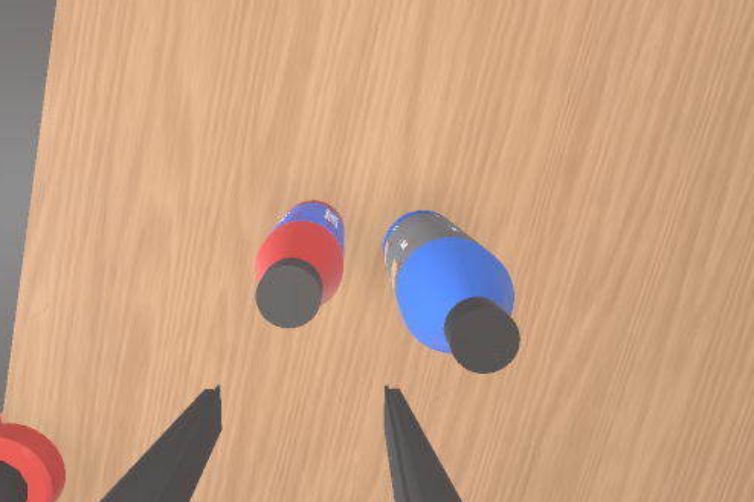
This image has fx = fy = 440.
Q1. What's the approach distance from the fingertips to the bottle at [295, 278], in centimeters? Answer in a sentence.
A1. Only counting the approach direction, the bottle at [295, 278] is forward of the fingertip plane by 9.5 centimeters.

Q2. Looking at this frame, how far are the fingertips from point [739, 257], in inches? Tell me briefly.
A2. Measured from the fingertips, point [739, 257] is 15.9 inches away.

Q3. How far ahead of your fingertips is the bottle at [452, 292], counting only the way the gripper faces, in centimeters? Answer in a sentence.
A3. The forward offset of the bottle at [452, 292] from the gripper's fingertips along the gripper's axis is 10.4 centimeters.

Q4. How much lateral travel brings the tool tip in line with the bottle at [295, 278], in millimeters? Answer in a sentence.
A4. Relative to the jaws, the side-to-side position of the bottle at [295, 278] is 12 millimeters left.

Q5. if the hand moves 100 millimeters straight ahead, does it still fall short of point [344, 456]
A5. yes

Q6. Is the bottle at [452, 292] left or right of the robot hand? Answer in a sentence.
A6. The side of the gripper that the bottle at [452, 292] is on is the right.

